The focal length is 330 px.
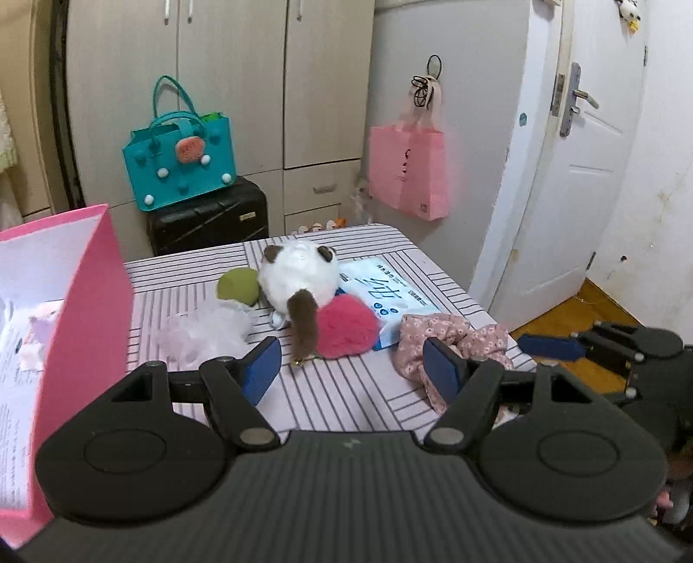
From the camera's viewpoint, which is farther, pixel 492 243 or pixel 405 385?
pixel 492 243

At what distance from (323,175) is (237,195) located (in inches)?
17.36

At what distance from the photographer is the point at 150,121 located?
28.79 inches

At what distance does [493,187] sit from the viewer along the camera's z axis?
2.474 feet

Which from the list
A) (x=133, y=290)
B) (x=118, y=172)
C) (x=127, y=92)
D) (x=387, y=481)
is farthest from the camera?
(x=118, y=172)

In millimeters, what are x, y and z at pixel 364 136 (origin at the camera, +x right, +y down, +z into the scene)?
(60, -515, 1194)

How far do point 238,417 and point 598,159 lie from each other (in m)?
1.268

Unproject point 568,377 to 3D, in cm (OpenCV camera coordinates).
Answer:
(6.2, 3.1, 7.3)

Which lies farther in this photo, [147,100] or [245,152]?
[245,152]

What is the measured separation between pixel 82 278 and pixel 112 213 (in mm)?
852

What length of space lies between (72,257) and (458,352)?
1.242ft

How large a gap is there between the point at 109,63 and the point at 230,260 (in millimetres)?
774

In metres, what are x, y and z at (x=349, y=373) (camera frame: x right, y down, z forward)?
(0.000, 0.085, 0.252)

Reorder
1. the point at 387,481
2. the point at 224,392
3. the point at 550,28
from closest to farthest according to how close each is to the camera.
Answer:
the point at 387,481
the point at 224,392
the point at 550,28

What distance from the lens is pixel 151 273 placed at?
331 millimetres

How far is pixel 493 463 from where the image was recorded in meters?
0.048

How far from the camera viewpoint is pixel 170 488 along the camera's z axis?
40mm

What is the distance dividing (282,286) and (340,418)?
0.368 ft

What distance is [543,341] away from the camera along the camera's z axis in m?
0.200

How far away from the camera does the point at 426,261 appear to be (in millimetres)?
402

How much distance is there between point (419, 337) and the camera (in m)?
0.240

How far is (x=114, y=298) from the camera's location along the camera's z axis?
0.227 m

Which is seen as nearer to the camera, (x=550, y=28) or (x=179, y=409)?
(x=179, y=409)
